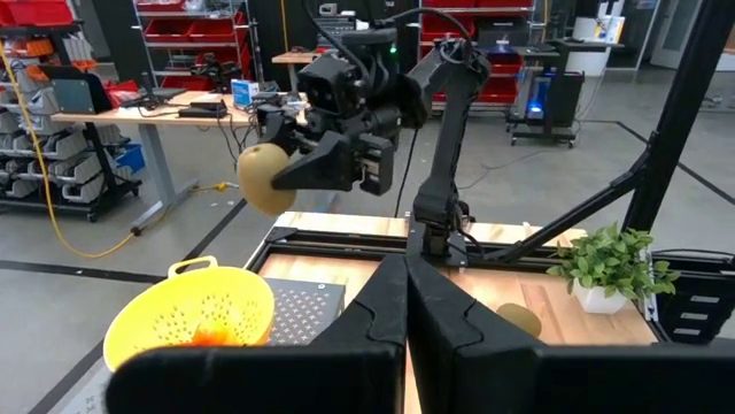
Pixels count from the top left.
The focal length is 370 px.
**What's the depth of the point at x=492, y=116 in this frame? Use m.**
4.70 meters

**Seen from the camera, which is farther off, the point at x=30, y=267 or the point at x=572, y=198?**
The point at x=572, y=198

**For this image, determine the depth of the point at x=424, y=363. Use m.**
0.08 meters

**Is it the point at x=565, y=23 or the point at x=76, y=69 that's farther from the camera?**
The point at x=565, y=23

